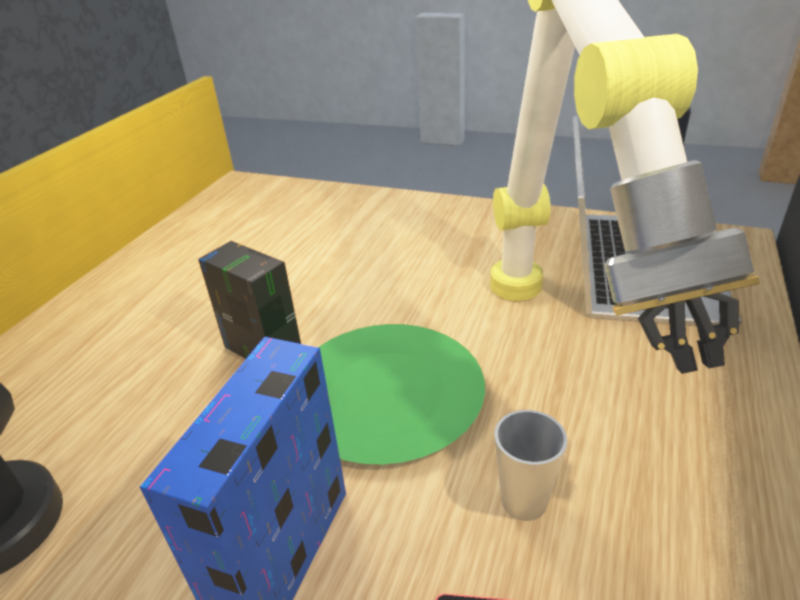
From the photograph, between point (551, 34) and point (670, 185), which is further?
point (551, 34)

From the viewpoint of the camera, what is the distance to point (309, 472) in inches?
22.02

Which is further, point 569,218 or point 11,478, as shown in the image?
point 569,218

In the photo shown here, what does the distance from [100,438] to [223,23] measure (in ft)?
12.62

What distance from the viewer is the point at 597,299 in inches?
35.50

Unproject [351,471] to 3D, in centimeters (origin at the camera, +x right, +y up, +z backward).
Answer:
(-5.5, -19.6, -68.7)

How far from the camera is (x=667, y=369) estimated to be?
79.0cm

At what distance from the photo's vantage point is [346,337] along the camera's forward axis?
864 millimetres

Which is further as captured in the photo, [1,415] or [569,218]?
[569,218]

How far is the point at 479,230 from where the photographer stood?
3.669 ft

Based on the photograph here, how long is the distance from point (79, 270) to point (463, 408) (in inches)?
29.30

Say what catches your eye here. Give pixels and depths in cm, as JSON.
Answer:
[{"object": "plate", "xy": [399, 392], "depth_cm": 78.0}, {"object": "box", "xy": [249, 297], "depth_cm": 76.0}]

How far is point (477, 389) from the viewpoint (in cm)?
76.2

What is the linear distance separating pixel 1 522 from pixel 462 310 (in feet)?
2.06

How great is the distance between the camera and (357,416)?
0.75 meters

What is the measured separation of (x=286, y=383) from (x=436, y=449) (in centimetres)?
25.1

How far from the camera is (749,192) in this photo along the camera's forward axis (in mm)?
2921

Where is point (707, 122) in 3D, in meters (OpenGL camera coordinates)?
(1.714, 0.989, -3.347)
